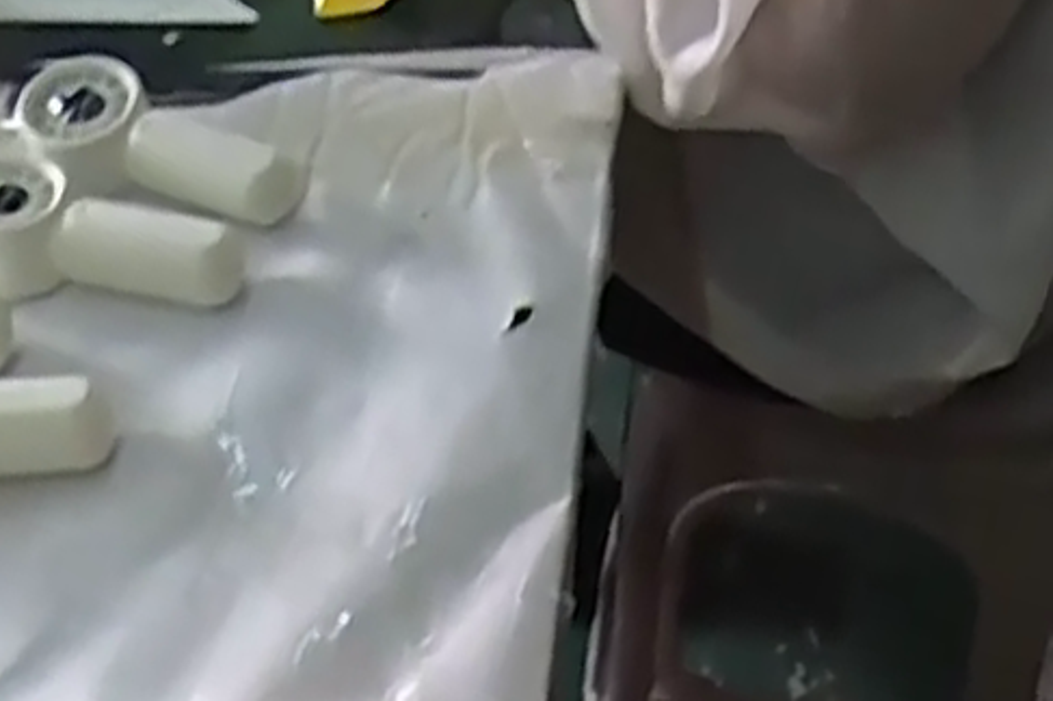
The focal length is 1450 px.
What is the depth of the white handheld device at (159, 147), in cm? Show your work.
Edges: (26, 83), (273, 223)
True span ≈ 10.8 cm
Span in the image = √((273 − 26)² + (223 − 83)²) = 284 px
Distance from the camera = focal length × true span / span in the image = 1450 × 10.8 / 284 = 55.1 cm
